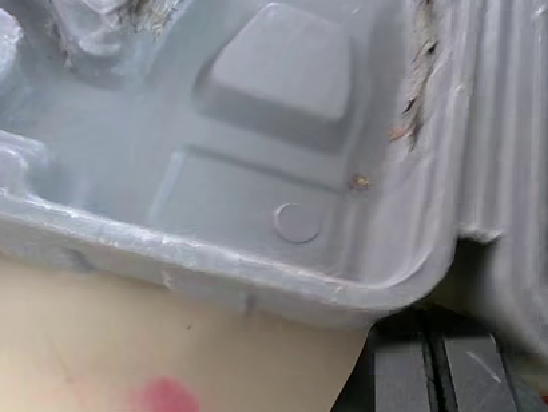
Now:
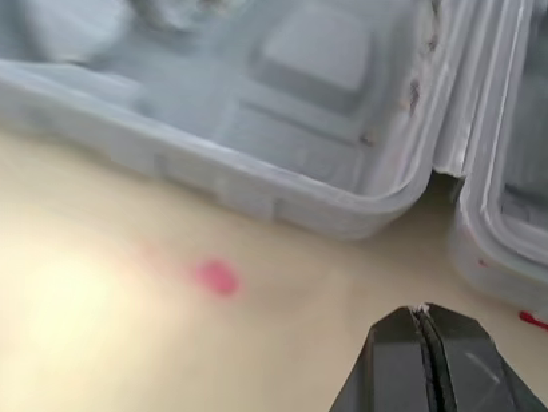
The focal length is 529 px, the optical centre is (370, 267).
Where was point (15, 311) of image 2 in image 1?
out of view
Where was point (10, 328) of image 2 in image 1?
out of view
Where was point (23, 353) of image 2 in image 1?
out of view
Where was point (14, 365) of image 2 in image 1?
out of view
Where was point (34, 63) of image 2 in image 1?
out of view
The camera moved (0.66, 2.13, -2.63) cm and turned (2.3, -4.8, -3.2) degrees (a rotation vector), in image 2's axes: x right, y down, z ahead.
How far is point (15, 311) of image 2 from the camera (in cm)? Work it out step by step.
Same point in image 1: out of view, so can't triangulate
Estimated depth: about 9.2 cm
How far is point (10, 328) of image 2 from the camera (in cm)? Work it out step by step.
Same point in image 1: out of view, so can't triangulate
Estimated depth: about 9.1 cm
